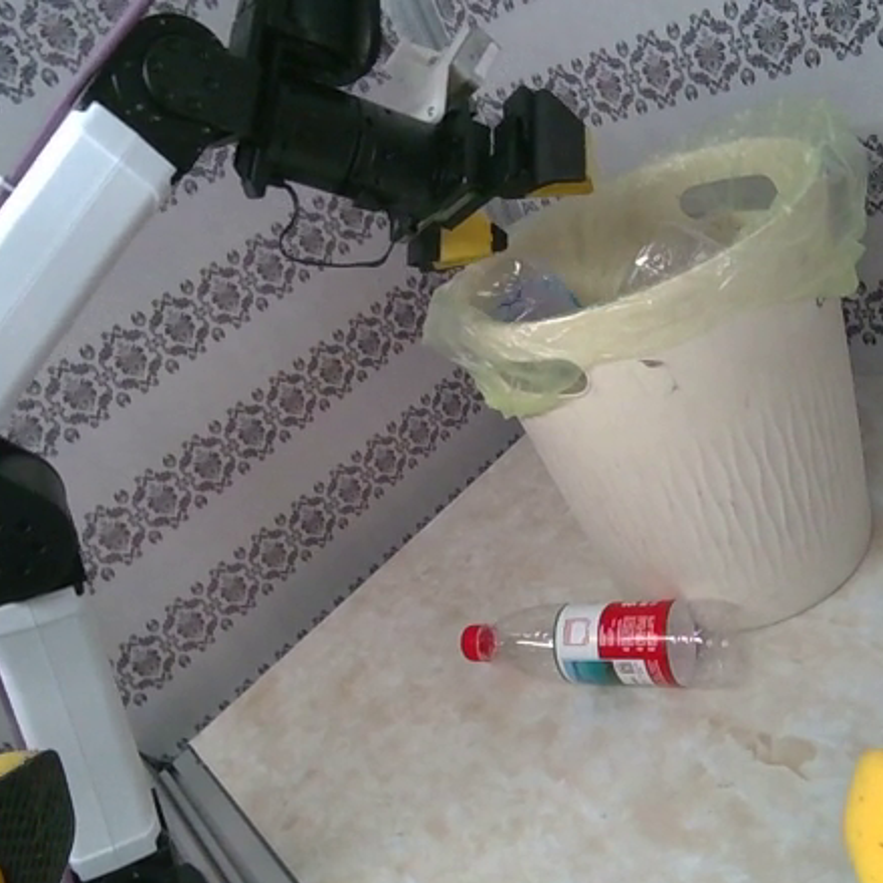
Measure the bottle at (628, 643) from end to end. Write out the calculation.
Actual size ≈ 22.3 cm
Edges: (461, 643), (733, 643)
Size in pixels = 733 - 461 = 272 px
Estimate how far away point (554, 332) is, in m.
0.473
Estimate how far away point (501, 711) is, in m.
0.658
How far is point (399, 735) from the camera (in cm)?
68.8
